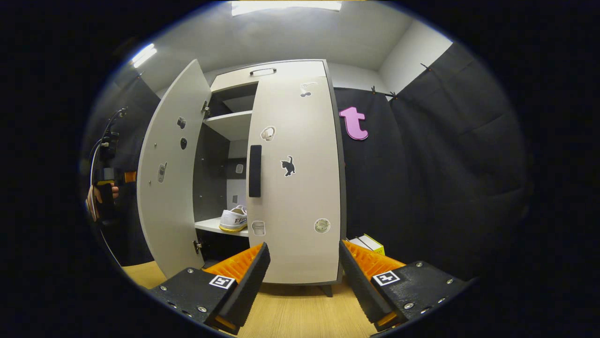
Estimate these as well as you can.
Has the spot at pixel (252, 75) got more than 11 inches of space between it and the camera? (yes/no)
yes

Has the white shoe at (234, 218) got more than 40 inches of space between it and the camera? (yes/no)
no

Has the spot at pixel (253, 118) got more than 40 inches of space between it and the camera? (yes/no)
no

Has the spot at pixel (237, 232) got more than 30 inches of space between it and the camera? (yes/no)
no

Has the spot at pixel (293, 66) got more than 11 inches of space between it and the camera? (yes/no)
yes

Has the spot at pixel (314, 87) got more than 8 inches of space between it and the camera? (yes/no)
yes

